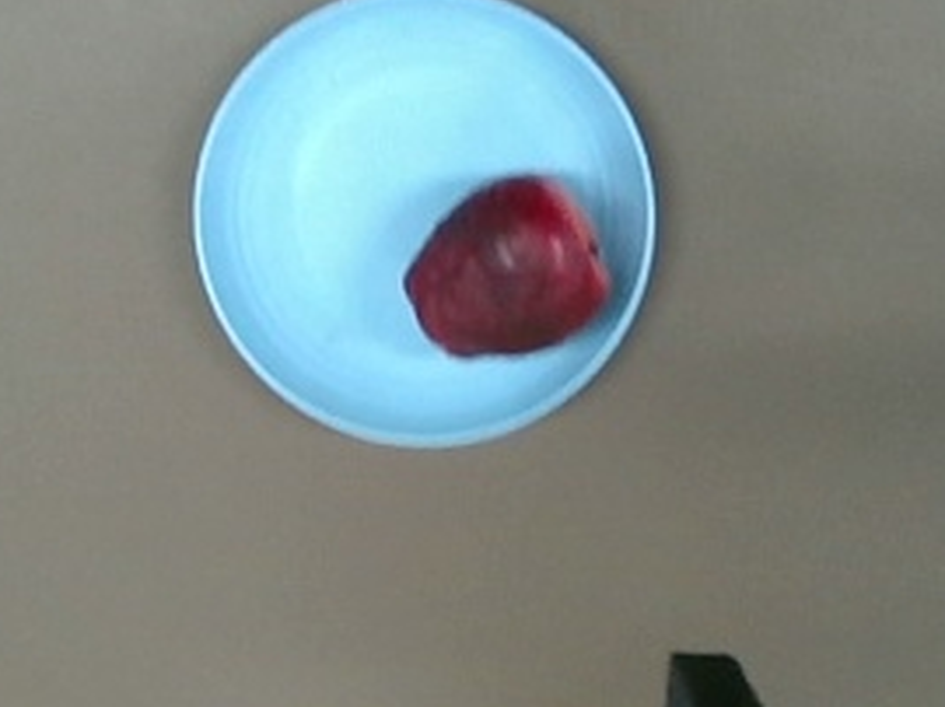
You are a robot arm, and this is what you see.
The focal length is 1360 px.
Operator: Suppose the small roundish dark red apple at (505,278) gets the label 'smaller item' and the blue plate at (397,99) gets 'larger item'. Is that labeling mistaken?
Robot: No.
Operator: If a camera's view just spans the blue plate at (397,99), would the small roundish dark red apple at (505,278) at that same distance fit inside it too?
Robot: Yes.
